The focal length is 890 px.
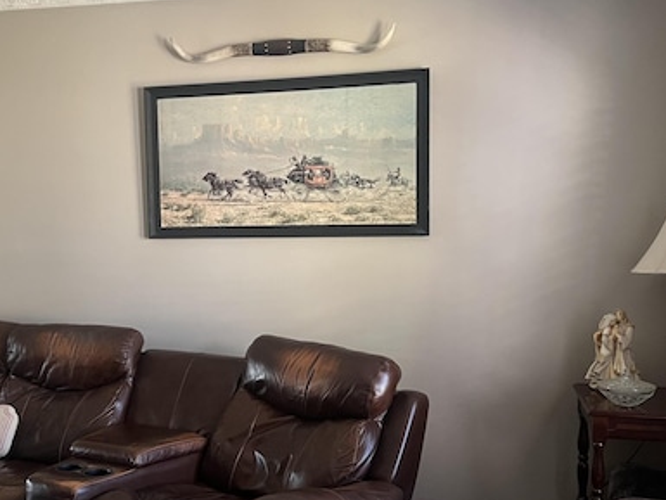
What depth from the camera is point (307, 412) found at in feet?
10.6

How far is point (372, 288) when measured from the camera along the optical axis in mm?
3877

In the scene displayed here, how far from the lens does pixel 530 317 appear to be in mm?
3730

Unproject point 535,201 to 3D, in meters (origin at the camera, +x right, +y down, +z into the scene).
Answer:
(0.83, -0.20, 3.71)

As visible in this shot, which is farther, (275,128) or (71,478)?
(275,128)

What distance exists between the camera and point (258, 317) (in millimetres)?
4034

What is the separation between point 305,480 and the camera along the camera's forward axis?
3.07 meters

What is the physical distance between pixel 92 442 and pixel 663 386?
2230 mm

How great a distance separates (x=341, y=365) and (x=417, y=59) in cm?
141

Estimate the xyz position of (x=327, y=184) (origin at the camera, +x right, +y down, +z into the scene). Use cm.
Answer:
(-2, -29, 389)

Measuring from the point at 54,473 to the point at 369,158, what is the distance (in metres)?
1.82

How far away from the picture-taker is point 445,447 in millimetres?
3809

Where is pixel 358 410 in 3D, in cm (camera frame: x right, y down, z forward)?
(9, 56, 309)

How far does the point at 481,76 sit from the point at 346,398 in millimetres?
1505

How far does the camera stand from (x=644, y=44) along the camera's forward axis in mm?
3611

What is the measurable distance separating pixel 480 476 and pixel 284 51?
2014mm

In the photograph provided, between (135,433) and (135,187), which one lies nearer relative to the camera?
(135,433)

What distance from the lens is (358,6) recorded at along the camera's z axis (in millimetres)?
3859

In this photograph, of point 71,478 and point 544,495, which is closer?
point 71,478

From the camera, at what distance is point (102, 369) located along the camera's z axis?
3.70 m

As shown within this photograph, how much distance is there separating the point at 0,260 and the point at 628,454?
120 inches
